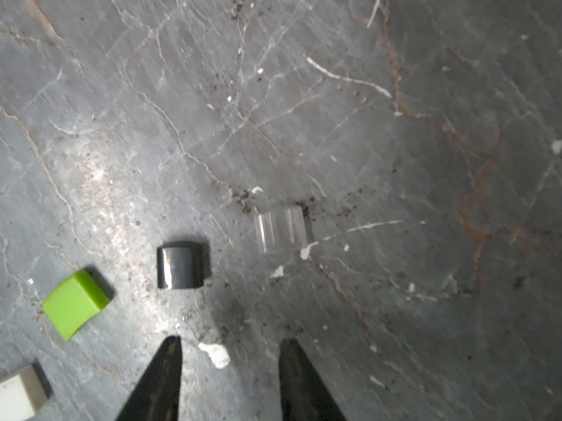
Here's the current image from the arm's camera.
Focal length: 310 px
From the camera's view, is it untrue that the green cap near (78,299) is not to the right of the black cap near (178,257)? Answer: No
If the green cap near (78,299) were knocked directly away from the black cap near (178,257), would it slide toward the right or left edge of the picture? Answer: Left
